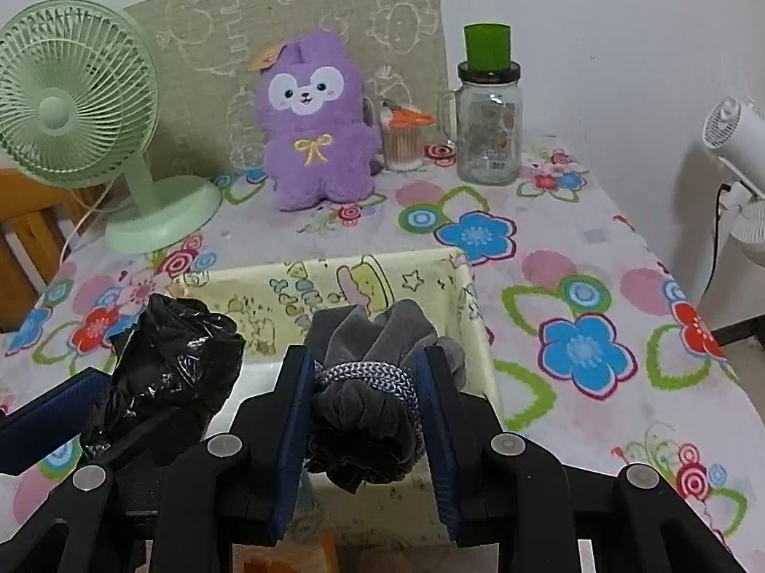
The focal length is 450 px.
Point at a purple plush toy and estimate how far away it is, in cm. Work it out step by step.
Pixel: (312, 119)
Endpoints: (262, 128), (363, 111)
Size in pixels = sqrt((363 - 262)^2 + (128 - 111)^2) = 102 px
Physical size ≈ 12.3 cm
Distance from the camera = focal length * physical size / size in pixels = 450 * 12.3 / 102 = 54.3 cm
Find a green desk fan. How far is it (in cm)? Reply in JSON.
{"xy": [75, 119], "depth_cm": 36.5}
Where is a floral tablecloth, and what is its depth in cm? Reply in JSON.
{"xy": [572, 352], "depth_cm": 31.2}
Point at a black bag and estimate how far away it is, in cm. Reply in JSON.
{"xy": [178, 373], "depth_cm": 12.1}
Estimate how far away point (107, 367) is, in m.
0.360
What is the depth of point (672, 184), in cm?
68.7
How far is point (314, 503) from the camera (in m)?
0.164
